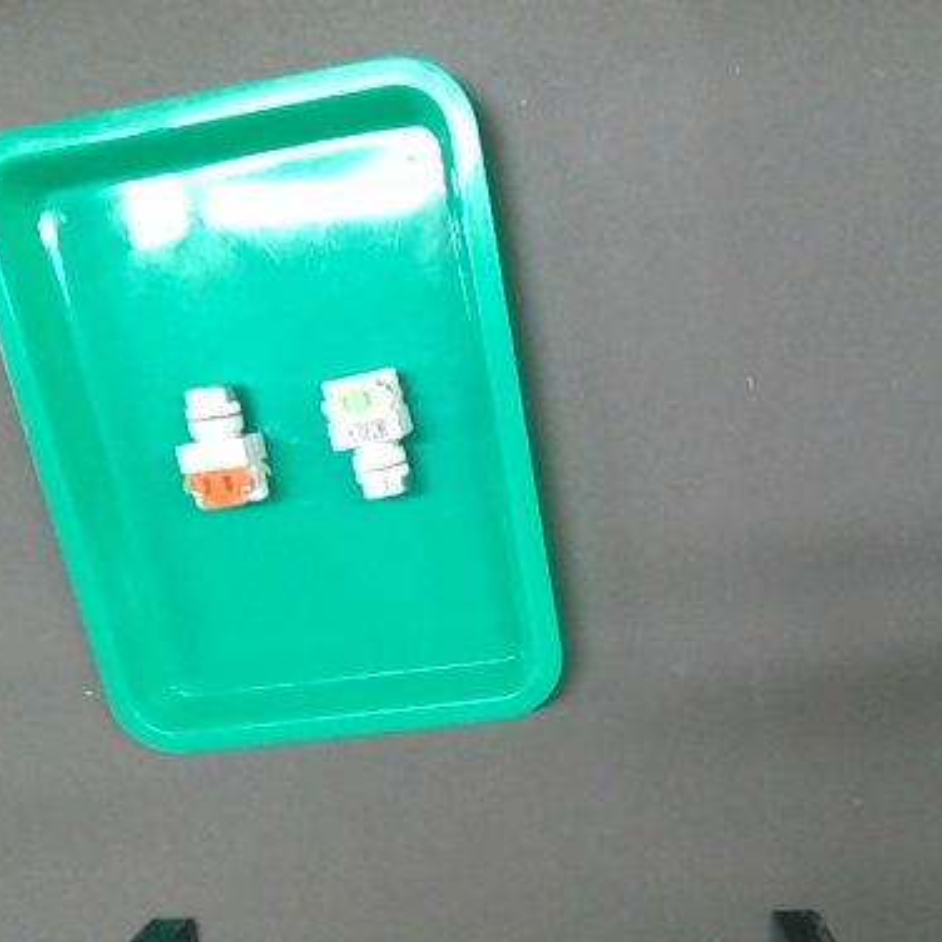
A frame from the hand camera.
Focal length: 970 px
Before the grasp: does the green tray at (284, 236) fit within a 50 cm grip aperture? yes
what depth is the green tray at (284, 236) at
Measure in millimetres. 495 mm
